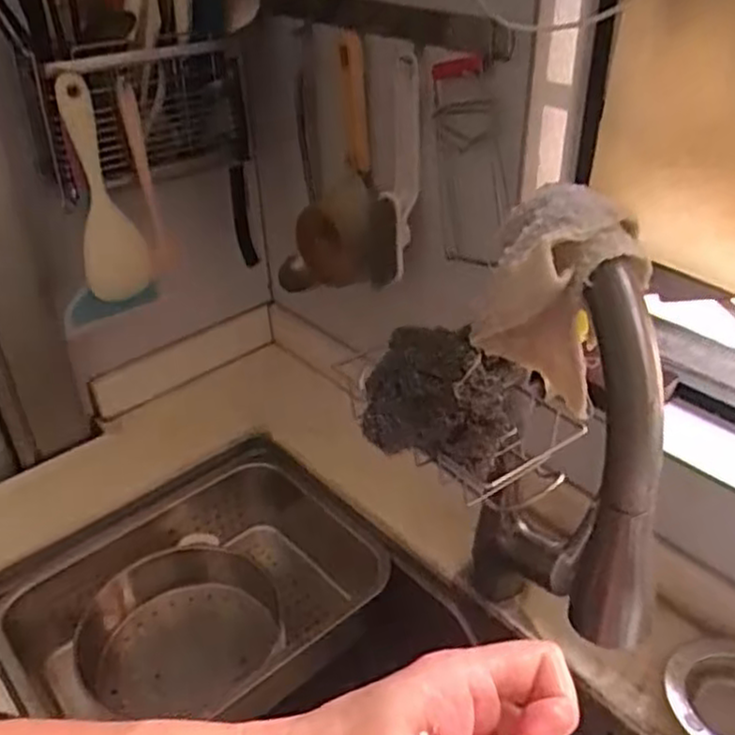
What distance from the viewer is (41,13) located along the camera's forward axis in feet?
1.897

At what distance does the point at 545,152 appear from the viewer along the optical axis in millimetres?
713

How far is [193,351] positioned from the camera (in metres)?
0.987

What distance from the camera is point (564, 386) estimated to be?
1.538ft

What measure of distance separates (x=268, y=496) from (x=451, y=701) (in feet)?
2.195

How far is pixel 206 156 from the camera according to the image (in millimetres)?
802

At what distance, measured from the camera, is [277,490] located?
93.4 cm

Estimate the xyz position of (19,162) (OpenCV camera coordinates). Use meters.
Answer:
(-0.357, -0.210, 0.757)

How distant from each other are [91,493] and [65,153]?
0.368 meters

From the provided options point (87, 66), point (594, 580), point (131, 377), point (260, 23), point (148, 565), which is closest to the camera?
point (594, 580)

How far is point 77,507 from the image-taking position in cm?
80.8

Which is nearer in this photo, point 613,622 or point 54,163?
point 613,622

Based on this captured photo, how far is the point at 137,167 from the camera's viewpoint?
28.98 inches

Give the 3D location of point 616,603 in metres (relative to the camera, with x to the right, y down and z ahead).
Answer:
(0.136, 0.129, 0.403)

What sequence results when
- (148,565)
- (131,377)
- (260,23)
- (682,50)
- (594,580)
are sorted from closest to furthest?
(594,580), (682,50), (260,23), (148,565), (131,377)

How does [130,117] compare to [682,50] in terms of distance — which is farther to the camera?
[130,117]

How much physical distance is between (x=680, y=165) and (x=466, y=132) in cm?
20.4

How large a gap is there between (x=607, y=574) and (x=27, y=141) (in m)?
0.658

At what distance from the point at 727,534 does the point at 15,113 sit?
2.445 feet

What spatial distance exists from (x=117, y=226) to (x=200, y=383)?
29.5 cm

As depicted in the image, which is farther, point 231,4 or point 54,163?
point 231,4

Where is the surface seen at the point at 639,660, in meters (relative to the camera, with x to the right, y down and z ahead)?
(0.238, 0.256, 0.645)

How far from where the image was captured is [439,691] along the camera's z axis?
281mm
